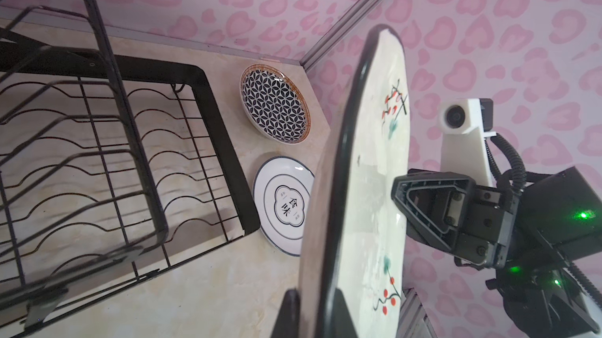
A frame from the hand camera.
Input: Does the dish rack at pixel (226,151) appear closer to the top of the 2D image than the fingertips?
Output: Yes.
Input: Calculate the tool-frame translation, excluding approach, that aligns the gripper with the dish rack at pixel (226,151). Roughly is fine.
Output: Move 0.14 meters to the left and 0.11 meters down.
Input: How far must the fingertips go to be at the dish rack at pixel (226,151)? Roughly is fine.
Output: It's 0.38 meters.
